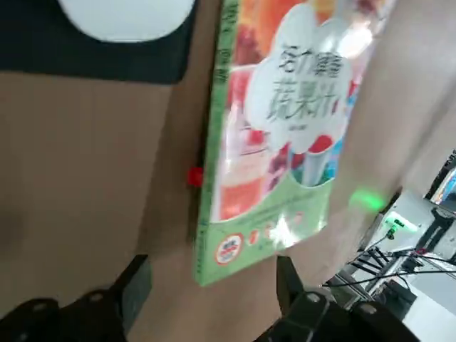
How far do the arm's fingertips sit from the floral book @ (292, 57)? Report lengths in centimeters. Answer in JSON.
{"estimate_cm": 14.6}
